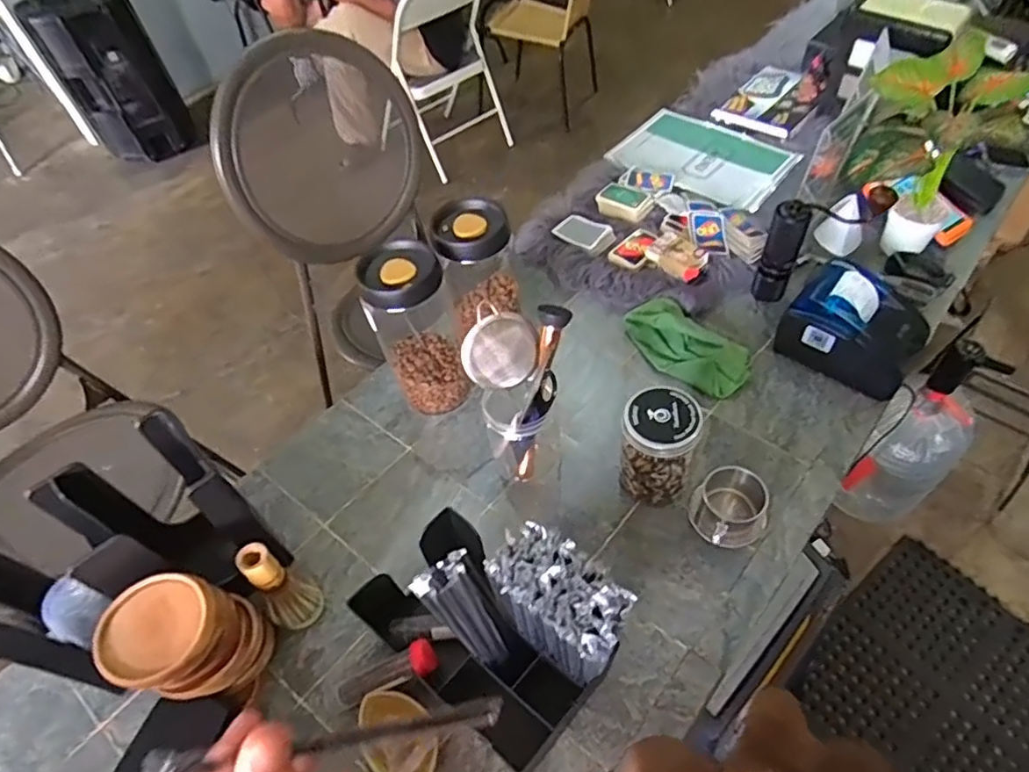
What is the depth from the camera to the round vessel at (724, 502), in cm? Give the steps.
Opposite edges: (728, 465), (728, 549)
Actual span across the view ≈ 9.9 cm
Apparent span = 549 - 465 = 84 px
Focal length ≈ 600 px
Distance = focal length · actual span / apparent span = 600 · 9.9 / 84 = 70.7 cm
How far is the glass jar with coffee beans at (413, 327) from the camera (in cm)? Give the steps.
Opposite edges: (389, 241), (434, 415)
Actual span across the view ≈ 23.7 cm
Apparent span = √((434 - 389)² + (415 - 241)²) = 180 px
Distance = focal length · actual span / apparent span = 600 · 23.7 / 180 = 79.0 cm
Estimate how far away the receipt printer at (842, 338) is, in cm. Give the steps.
Opposite edges: (795, 297), (914, 358)
Actual span across the view ≈ 18.6 cm
Apparent span = √((914 - 795)² + (358 - 297)²) = 134 px
Distance = focal length · actual span / apparent span = 600 · 18.6 / 134 = 83.3 cm
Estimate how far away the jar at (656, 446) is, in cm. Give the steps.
Opposite edges: (660, 386), (660, 505)
Actual span across the view ≈ 14.4 cm
Apparent span = 505 - 386 = 119 px
Distance = focal length · actual span / apparent span = 600 · 14.4 / 119 = 72.6 cm
